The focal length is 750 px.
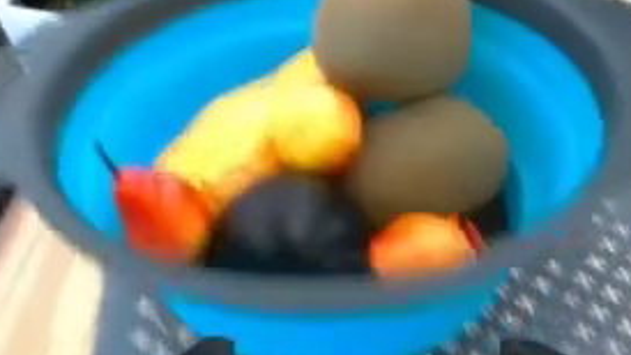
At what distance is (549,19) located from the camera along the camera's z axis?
0.289 metres

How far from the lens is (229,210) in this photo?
247mm

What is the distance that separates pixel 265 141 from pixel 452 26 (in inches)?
3.09

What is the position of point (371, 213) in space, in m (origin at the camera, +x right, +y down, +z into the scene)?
(0.019, 0.013, 0.254)

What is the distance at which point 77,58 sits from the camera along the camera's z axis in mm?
299

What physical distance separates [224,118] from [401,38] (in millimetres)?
70

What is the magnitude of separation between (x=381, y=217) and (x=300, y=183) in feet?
0.099

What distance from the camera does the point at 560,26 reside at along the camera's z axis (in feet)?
0.936

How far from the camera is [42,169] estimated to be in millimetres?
238

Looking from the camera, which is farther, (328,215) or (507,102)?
(507,102)

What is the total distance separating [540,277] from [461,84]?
0.275 feet

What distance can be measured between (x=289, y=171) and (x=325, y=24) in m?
0.056

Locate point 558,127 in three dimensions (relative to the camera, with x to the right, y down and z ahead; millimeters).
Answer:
(88, -17, 274)

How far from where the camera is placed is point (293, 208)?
9.49 inches

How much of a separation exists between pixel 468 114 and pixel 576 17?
5.4cm

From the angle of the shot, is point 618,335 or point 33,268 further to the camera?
point 33,268

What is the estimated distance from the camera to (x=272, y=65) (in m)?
0.329

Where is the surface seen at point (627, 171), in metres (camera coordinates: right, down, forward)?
(0.091, -0.001, 0.219)

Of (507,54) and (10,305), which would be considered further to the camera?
(10,305)

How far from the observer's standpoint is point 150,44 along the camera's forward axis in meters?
0.320

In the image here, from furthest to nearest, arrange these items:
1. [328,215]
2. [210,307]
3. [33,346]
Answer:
1. [33,346]
2. [328,215]
3. [210,307]

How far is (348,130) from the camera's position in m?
0.261

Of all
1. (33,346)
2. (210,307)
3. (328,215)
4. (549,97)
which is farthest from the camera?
(33,346)
